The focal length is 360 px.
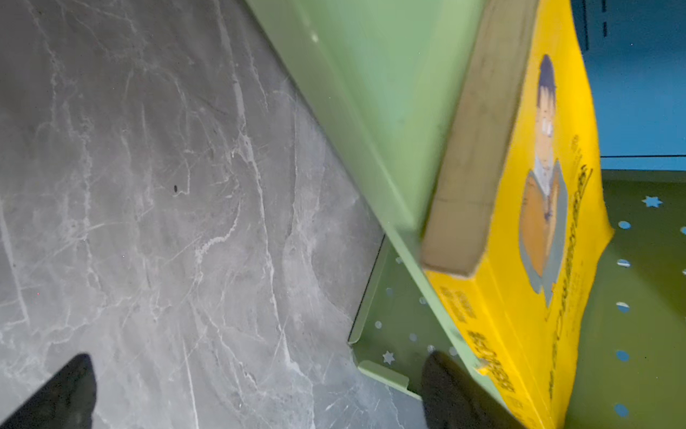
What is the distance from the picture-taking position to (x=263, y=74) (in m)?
0.222

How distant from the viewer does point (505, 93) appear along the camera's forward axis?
0.412 feet

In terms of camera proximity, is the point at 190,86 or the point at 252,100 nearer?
the point at 190,86

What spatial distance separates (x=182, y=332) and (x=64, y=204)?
0.292ft

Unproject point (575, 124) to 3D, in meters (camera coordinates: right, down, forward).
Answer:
(0.109, -0.043, 0.204)

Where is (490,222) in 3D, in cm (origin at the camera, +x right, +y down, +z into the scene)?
(3.7, 0.1, 10.7)

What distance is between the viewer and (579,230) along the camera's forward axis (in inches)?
9.73

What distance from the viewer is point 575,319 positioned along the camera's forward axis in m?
0.268

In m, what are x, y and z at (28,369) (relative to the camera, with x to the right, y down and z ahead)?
(-0.124, 0.058, 0.128)

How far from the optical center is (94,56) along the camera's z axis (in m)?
0.134

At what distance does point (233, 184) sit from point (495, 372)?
0.147 metres

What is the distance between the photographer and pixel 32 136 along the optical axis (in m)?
0.118

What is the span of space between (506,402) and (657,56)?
314mm

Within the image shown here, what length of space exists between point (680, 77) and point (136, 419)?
18.29 inches

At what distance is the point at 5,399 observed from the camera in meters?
0.123

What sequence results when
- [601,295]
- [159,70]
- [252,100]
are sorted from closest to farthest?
1. [159,70]
2. [252,100]
3. [601,295]

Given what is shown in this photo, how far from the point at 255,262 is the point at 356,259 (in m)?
0.125

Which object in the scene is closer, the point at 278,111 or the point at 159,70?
the point at 159,70

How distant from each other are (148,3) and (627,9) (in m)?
0.353

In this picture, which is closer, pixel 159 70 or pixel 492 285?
pixel 492 285

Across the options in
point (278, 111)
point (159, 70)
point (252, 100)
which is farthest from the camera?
point (278, 111)

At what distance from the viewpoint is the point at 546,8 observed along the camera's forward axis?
0.148m

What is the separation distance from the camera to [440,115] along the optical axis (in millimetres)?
119
